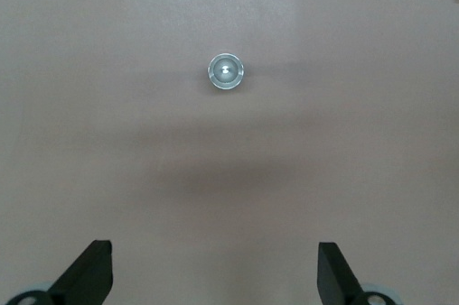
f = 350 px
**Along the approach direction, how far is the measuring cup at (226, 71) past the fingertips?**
about 34.1 cm

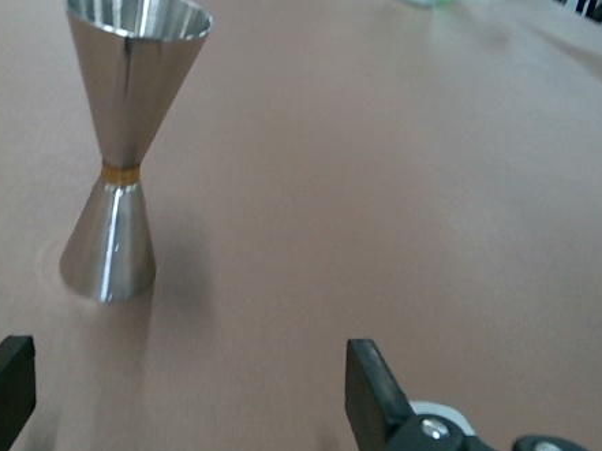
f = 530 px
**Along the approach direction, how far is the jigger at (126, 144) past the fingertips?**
about 2.6 cm

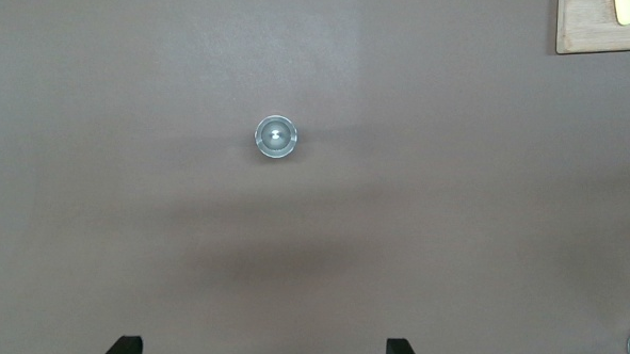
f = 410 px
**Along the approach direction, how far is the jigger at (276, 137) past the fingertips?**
about 34.0 cm

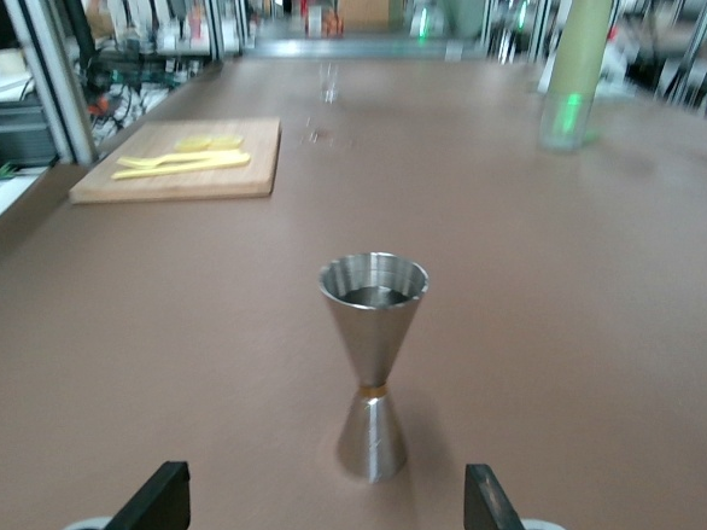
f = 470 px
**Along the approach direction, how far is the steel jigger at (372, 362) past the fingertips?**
about 5.8 cm

